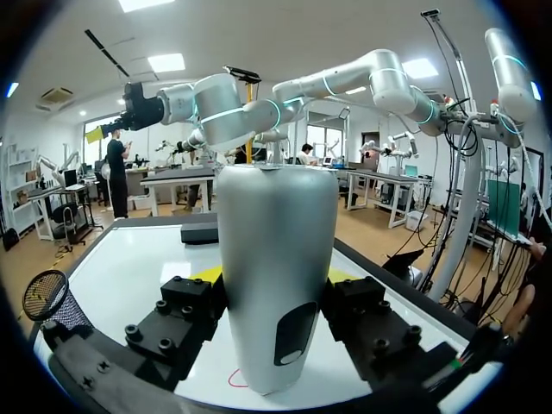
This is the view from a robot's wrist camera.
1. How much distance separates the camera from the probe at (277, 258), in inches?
Looks like 2.8 inches.
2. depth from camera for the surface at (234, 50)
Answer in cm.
Maybe 204.4 centimetres.
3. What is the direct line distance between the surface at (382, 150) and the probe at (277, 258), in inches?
About 143.2 inches.
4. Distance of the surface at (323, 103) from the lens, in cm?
Looks like 485.1 centimetres.
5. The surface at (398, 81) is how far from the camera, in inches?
Looks like 12.7 inches.
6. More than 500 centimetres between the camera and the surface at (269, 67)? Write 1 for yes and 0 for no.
0
